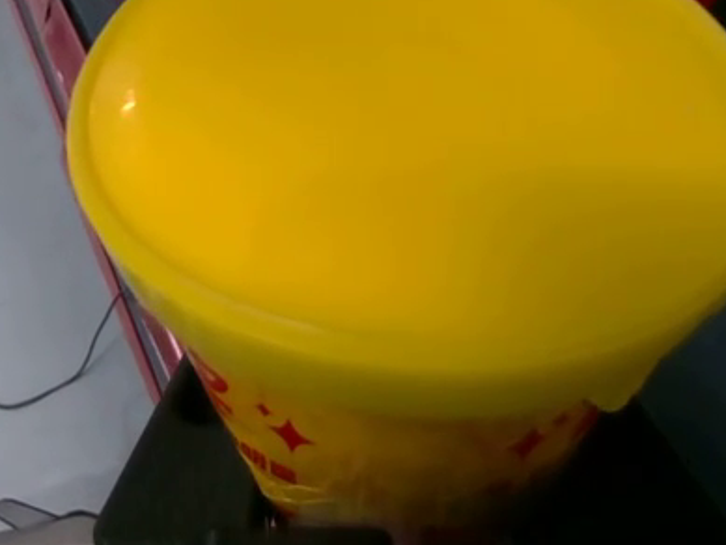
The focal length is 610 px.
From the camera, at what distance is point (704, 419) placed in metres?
0.299

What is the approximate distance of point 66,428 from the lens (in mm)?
1094

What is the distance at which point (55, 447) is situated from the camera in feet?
3.525

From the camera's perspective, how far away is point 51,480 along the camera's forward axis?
104.2cm

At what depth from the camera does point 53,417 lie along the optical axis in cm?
110.4

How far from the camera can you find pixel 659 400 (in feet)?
0.989

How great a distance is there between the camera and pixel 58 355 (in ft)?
3.808

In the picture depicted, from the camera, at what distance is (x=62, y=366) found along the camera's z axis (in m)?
1.147

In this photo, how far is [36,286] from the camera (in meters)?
1.238
